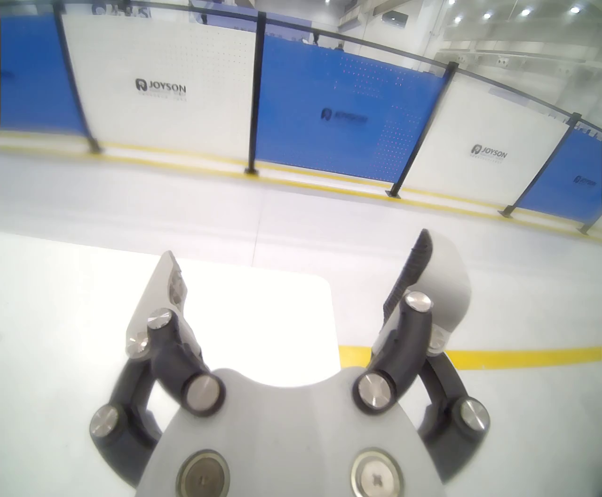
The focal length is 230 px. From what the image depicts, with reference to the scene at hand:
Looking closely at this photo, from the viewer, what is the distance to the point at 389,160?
210.2cm

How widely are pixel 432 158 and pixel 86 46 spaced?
2978 mm

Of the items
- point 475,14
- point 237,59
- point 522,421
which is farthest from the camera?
point 475,14

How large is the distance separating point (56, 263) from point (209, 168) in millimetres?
1762

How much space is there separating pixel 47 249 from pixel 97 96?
6.792ft

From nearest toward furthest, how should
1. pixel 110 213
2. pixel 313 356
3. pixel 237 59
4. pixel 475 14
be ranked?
pixel 313 356 → pixel 110 213 → pixel 237 59 → pixel 475 14

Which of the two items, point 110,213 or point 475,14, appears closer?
point 110,213

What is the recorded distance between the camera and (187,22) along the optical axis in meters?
1.445

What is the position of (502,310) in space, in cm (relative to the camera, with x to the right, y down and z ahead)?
(129.7, 44.8, 134.6)

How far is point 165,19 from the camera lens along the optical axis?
142.7 centimetres

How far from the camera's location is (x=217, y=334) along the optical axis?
1.211 ft

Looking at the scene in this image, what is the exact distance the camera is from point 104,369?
302 millimetres

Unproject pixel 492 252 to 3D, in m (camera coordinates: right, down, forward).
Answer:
(1.610, 0.114, 1.779)

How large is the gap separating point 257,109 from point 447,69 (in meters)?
1.522

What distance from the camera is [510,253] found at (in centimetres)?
181.4

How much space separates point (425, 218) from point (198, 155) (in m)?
2.143

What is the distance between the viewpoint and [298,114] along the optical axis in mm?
1845

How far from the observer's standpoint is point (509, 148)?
6.618ft

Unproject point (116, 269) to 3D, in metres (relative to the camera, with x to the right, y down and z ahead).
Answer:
(-0.350, 0.059, 0.428)

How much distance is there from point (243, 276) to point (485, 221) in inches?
101.80

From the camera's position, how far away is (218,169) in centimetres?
202.2

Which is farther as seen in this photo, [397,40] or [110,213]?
[397,40]

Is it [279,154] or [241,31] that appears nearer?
[241,31]
